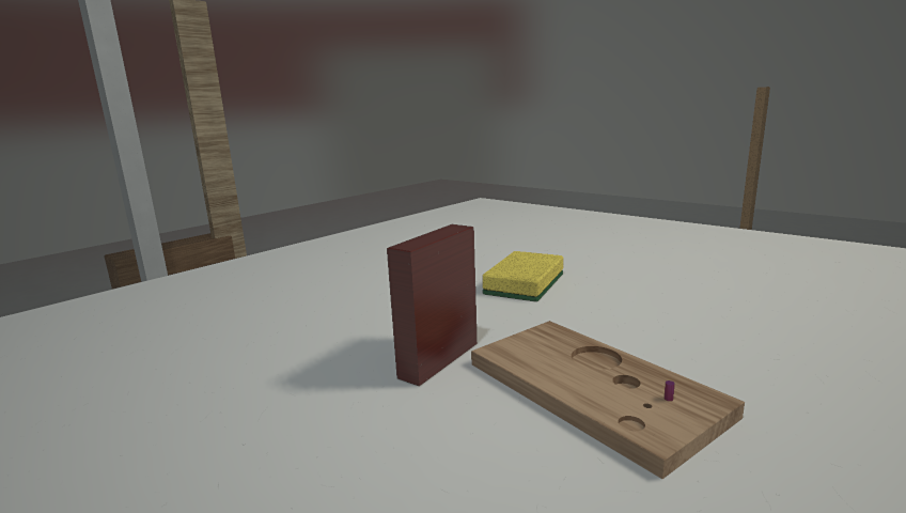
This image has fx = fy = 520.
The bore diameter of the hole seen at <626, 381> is 0.020 m.
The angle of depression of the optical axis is 17°.
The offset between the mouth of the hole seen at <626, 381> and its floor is 0.007 m.
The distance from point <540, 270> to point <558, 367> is 0.203 m.
